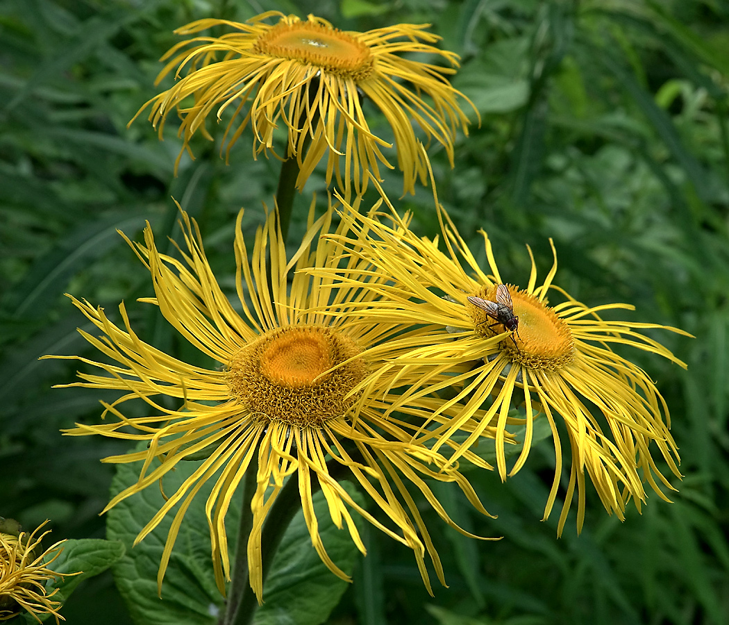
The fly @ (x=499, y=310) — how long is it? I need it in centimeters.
1.1 centimetres

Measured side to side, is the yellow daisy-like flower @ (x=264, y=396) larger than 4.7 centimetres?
Yep

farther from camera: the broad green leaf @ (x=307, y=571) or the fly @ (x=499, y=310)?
The broad green leaf

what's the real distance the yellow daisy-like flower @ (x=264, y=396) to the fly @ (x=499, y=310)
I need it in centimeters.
4.2 centimetres

